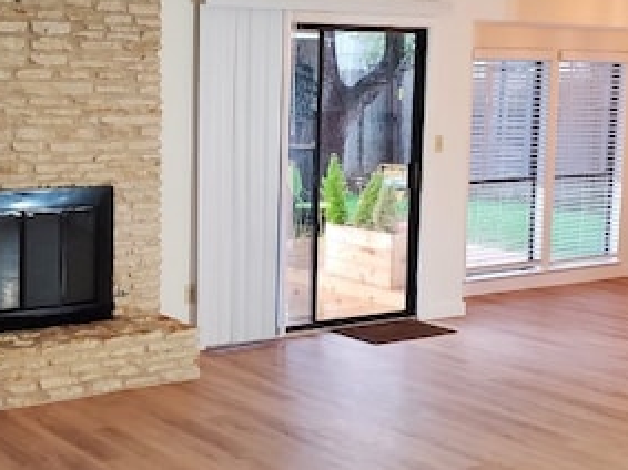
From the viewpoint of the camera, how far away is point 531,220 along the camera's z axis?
9245 mm

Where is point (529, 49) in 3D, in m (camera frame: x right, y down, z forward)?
(1.66, -1.44, 8.86)

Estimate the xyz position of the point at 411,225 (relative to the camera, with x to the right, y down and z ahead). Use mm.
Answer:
(666, -69, 7789)

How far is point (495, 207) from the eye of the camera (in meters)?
8.99

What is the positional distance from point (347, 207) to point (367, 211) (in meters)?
0.19

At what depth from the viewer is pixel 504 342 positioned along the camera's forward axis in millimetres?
7215

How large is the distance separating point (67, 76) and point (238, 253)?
1.58 m

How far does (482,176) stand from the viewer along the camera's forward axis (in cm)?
882

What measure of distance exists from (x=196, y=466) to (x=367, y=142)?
3.39 m

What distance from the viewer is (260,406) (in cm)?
555

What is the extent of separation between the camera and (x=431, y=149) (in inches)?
304

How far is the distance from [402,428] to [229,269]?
184cm

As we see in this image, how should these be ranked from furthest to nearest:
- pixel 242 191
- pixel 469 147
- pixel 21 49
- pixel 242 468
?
pixel 469 147
pixel 242 191
pixel 21 49
pixel 242 468

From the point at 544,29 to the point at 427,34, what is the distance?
168cm

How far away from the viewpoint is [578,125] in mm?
9433

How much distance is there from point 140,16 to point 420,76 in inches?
91.2

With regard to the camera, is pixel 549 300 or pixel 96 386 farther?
pixel 549 300

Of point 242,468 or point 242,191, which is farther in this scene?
point 242,191

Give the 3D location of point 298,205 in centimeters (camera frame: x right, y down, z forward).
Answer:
(-11, -19, 713)

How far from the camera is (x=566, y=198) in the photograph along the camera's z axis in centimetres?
945

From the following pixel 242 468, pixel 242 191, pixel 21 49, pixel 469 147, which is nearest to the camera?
pixel 242 468

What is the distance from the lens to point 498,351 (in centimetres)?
696
